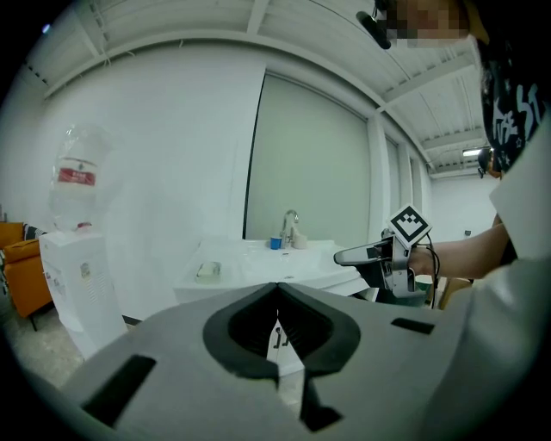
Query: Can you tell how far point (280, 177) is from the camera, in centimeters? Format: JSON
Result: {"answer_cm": 107.4}
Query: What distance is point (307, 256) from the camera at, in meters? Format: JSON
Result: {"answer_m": 0.867}
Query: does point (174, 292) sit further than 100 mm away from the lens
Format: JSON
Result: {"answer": true}
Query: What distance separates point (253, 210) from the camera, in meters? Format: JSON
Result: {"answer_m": 1.013}
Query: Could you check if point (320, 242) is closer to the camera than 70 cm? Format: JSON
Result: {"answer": false}
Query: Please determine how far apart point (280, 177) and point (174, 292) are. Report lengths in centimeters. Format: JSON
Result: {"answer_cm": 103.0}
